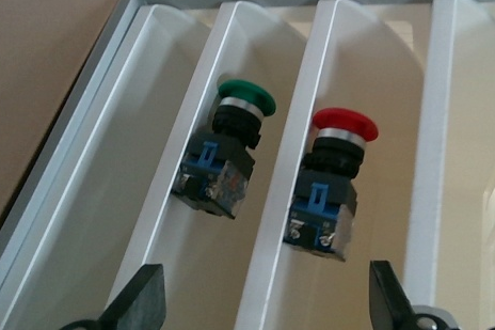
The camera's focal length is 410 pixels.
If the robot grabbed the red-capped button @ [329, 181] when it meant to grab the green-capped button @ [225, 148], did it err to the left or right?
Right
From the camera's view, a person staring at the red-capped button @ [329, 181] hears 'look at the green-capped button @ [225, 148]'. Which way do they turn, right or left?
Left
